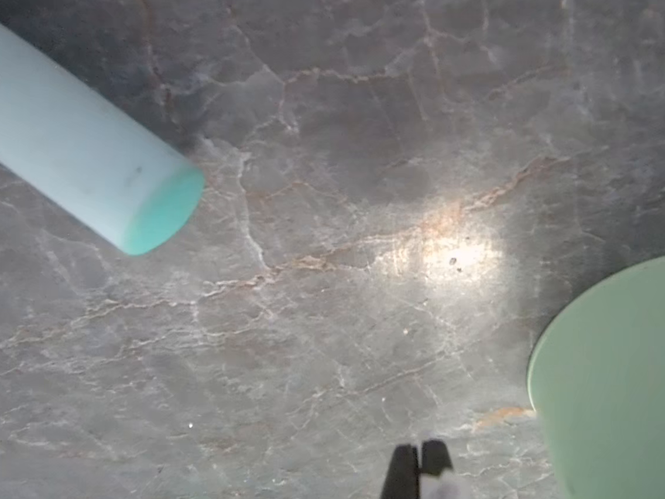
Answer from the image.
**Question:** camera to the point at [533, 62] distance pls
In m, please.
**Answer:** ~0.096 m.

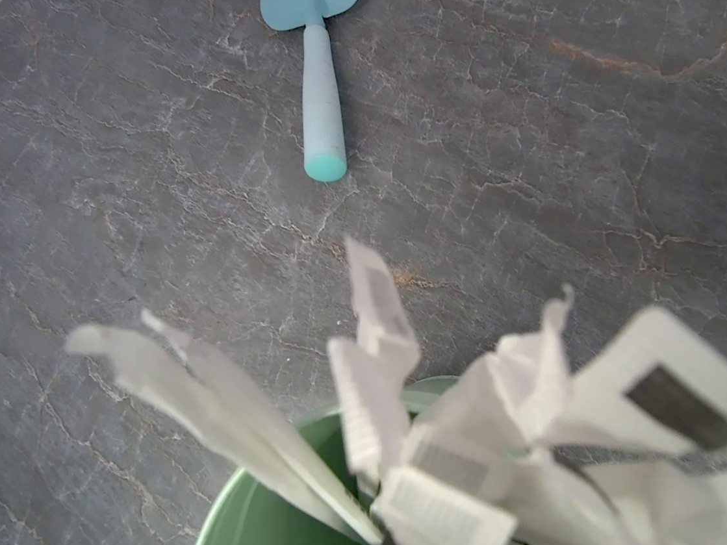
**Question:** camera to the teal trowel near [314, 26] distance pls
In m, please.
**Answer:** ~0.309 m.

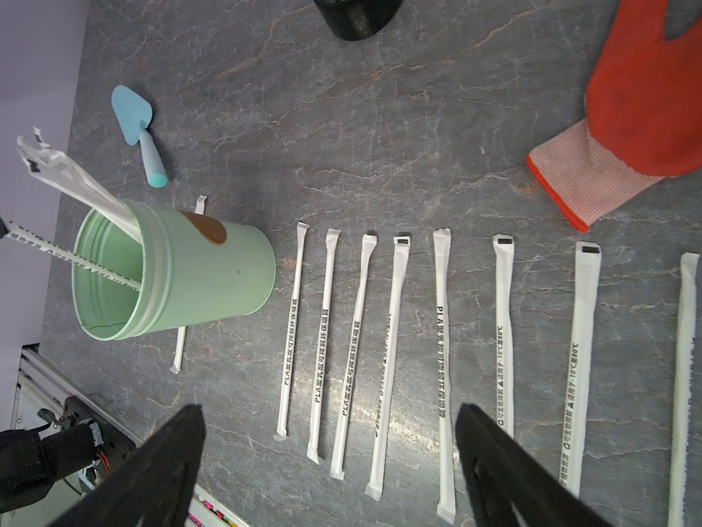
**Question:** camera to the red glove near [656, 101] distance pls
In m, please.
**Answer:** ~0.218 m.

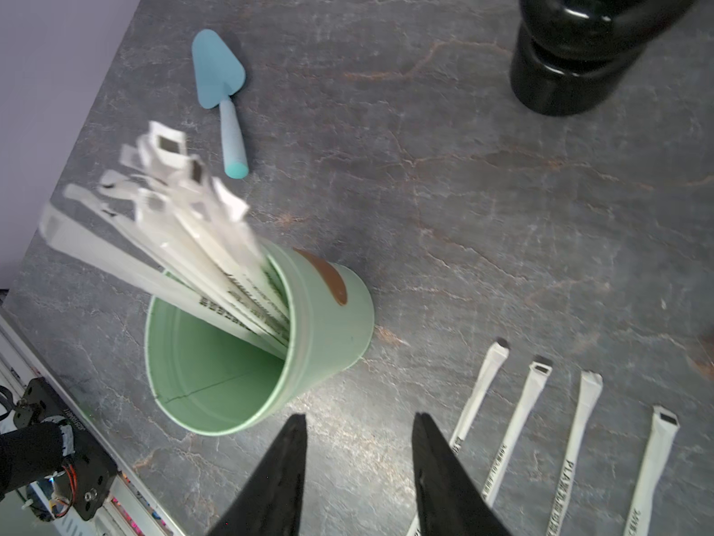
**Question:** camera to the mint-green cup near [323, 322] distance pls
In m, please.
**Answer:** ~0.187 m.

